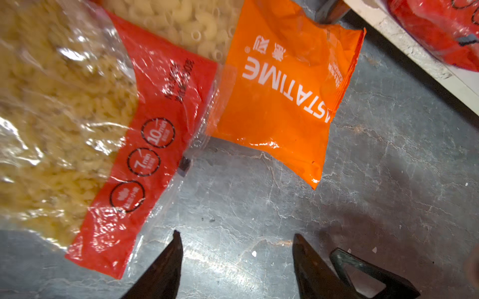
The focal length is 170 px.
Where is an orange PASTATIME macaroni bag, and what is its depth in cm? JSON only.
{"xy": [293, 57], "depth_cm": 14.6}
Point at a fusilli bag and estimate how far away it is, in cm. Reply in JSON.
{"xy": [112, 102], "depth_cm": 11.8}
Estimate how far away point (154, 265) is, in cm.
7.2
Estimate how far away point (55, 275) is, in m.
0.149
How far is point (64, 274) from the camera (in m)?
0.150
